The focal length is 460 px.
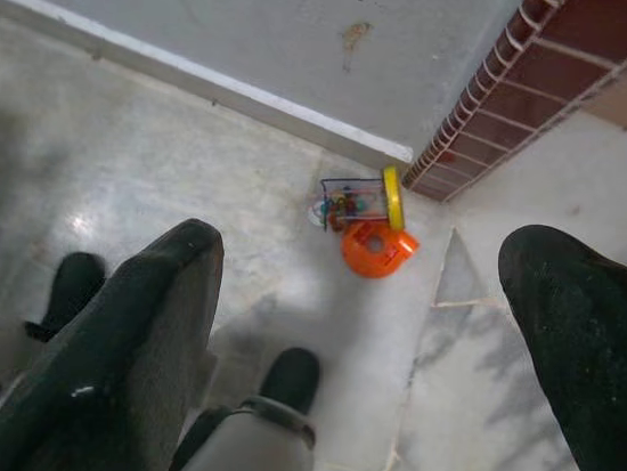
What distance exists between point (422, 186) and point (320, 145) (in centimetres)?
15.9

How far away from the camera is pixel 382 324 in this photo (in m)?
0.65

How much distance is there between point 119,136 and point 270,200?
251 mm

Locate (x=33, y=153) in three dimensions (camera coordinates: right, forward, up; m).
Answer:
(-0.422, 0.691, 0.124)

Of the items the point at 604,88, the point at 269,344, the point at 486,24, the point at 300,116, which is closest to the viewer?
the point at 604,88

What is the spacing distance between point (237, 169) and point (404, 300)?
307 millimetres

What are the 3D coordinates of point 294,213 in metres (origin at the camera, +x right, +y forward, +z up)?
(-0.027, 0.663, 0.031)

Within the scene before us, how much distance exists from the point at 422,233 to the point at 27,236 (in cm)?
57.6

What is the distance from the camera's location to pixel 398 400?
63.9 cm

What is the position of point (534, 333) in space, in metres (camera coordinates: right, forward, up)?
(0.042, 0.087, -0.019)

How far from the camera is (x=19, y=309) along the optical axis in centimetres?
66.5

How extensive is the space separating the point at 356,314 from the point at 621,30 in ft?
1.61

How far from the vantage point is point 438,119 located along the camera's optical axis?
17.60 inches

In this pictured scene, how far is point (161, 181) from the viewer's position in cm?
67.7

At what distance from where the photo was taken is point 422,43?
13.69 inches

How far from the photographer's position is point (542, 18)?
0.23 m

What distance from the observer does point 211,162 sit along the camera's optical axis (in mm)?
676

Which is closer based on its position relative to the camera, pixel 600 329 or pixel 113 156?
pixel 600 329

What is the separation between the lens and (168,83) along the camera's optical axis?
687mm

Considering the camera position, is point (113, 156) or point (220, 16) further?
point (113, 156)

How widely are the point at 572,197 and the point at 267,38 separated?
19.35 inches

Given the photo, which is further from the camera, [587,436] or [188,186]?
[188,186]

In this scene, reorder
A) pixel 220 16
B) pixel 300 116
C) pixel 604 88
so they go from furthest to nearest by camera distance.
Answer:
pixel 300 116
pixel 220 16
pixel 604 88
